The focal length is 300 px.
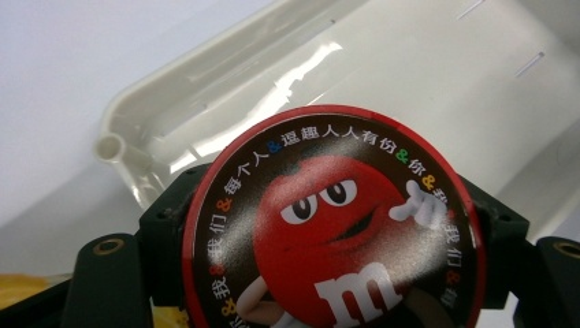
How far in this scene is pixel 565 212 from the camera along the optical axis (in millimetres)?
162

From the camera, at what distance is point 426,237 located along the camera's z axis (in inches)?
2.71

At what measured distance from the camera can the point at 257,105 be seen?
206 mm

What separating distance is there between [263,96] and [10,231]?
177mm

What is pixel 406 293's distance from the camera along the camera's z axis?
0.219 ft

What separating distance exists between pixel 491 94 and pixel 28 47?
1.096ft

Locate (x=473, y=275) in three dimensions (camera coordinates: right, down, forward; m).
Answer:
(0.042, 0.026, 0.068)

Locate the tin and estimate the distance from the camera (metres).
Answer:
(335, 226), 0.068 metres

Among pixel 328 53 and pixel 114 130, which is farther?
pixel 328 53

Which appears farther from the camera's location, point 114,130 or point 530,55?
point 530,55

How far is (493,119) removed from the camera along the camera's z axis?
217mm

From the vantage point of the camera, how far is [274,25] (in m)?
0.20

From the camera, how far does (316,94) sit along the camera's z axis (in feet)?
0.69

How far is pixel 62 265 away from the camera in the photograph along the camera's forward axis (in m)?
0.18

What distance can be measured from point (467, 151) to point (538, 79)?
87mm

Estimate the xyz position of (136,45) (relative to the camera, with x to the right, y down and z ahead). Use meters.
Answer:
(-0.110, -0.084, 0.210)

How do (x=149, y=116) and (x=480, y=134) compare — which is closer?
(x=149, y=116)

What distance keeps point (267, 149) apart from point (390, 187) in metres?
0.03
